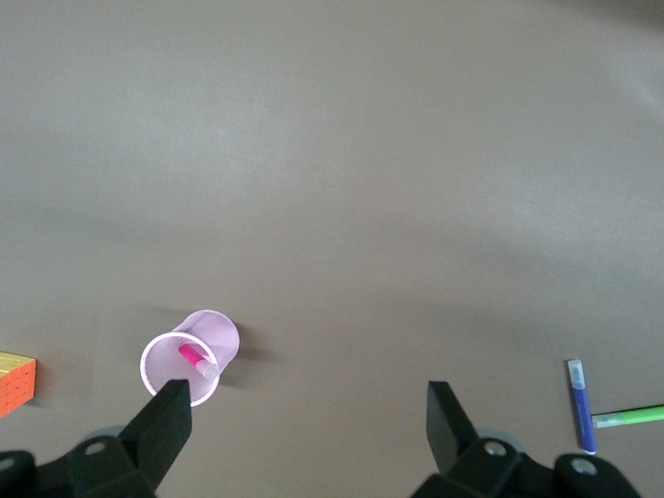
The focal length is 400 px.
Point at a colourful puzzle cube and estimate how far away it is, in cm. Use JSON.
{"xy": [17, 368], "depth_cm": 52.7}
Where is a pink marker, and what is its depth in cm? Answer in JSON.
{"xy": [205, 368], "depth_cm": 43.3}
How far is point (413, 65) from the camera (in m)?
0.475
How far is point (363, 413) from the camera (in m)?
0.548
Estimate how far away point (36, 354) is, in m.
0.555
